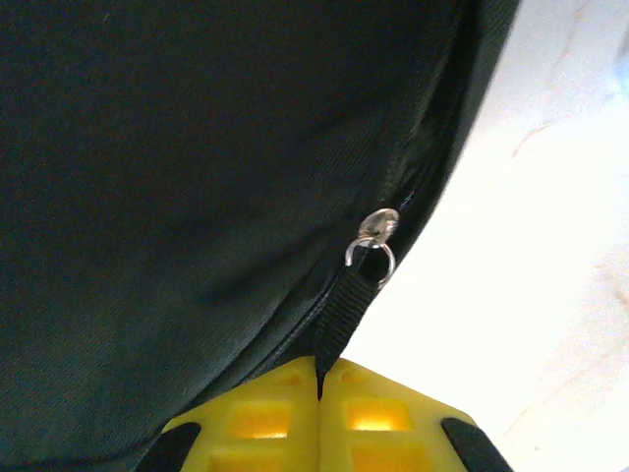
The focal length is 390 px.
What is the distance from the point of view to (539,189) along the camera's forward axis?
17.7cm

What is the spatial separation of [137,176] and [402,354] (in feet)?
0.480

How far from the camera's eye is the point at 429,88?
0.488 feet

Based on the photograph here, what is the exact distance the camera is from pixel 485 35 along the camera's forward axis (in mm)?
149

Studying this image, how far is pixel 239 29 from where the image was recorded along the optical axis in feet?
0.451

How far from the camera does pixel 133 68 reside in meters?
0.139

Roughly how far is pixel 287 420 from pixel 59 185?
13.1cm

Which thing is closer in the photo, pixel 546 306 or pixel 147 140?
pixel 147 140

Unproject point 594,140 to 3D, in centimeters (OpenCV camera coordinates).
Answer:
(12.7, -4.3, 17.4)

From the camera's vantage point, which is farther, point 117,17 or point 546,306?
point 546,306

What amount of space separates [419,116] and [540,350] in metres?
0.145

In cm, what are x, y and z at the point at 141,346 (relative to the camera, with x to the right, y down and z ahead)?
(-7.4, 4.7, 16.4)

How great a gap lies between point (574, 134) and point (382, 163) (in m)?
0.095

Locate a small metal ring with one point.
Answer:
(371,244)

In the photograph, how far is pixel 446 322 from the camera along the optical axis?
0.191 meters

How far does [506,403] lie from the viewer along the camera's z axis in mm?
212

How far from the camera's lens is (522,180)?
175mm
